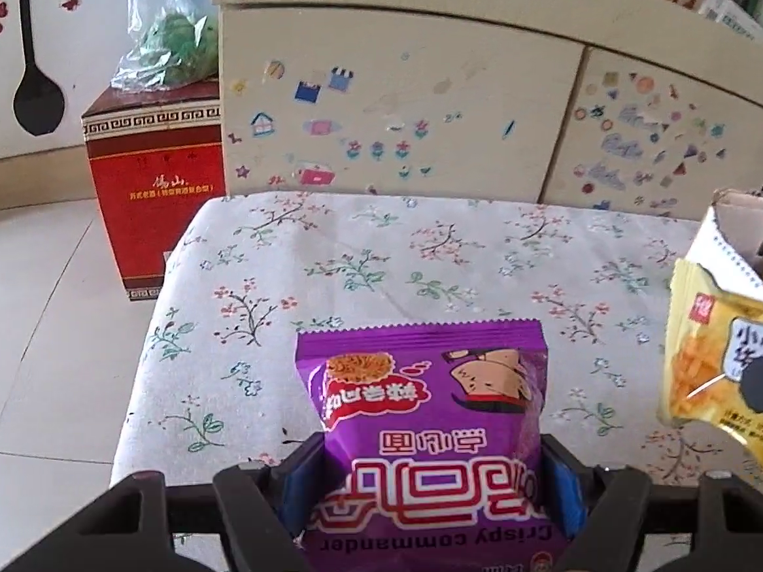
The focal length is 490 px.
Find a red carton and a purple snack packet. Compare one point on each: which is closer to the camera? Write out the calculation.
Red carton: at (154, 146), depth ~ 47.7 cm
Purple snack packet: at (427, 412), depth ~ 12.8 cm
Comparison: 12.8 < 47.7
Answer: purple snack packet
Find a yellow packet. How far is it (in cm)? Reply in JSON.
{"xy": [714, 333], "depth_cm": 15.8}
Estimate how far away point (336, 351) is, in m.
0.15
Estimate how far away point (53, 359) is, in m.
0.53
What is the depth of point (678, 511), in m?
0.08
